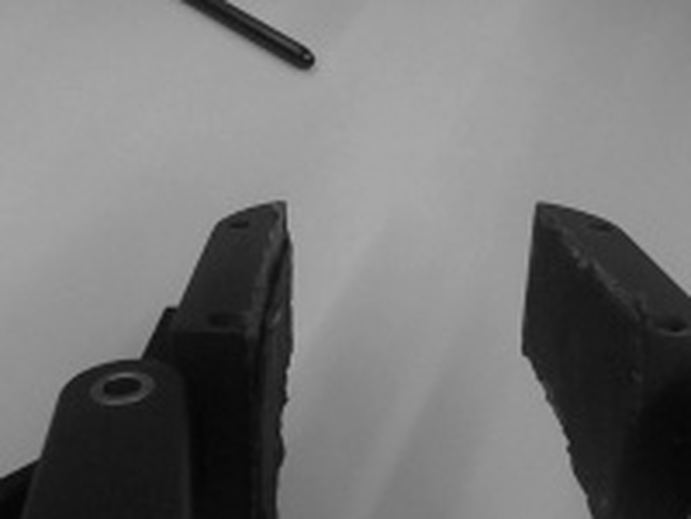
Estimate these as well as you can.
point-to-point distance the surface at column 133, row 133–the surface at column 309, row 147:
4.8 centimeters
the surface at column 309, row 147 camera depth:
20.6 centimeters
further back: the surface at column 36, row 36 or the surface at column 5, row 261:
the surface at column 36, row 36
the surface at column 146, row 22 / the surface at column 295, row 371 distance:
11.9 centimeters
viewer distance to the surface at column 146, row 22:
22.3 centimeters
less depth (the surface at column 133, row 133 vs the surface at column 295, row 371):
the surface at column 295, row 371
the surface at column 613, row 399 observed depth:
8.1 centimeters
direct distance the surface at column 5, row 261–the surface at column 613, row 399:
14.8 centimeters
